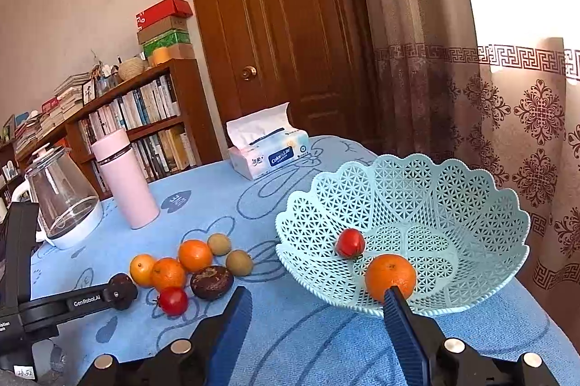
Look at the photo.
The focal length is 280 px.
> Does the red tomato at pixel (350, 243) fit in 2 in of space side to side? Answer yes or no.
Yes.
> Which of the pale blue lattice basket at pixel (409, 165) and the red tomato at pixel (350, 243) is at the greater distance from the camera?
It's the pale blue lattice basket.
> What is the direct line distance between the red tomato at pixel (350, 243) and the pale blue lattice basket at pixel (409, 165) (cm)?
Roughly 12.5 cm in a straight line.
